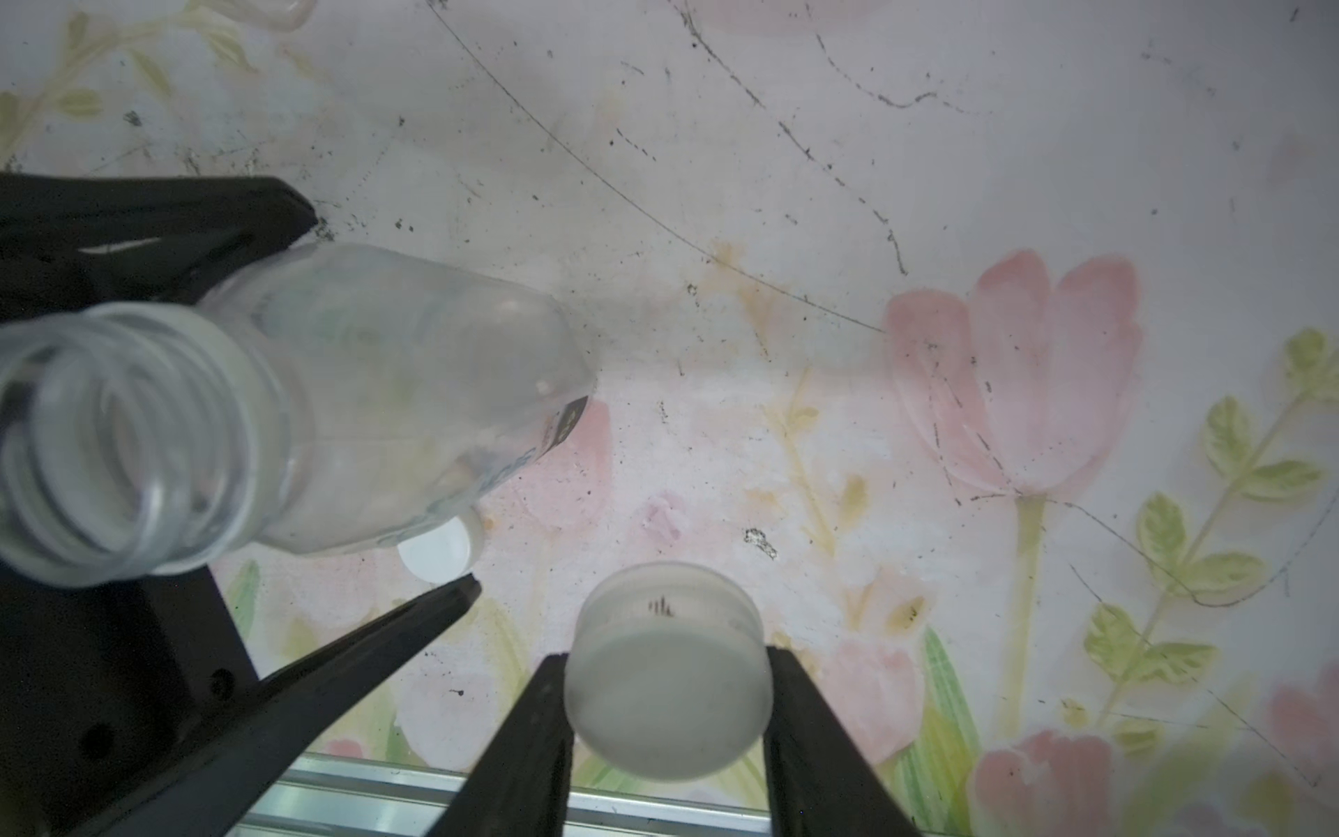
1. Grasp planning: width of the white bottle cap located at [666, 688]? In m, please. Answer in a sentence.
The white bottle cap located at [666, 688] is roughly 0.036 m across.
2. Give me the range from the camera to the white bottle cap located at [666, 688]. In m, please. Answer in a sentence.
The distance from the camera to the white bottle cap located at [666, 688] is 0.082 m.
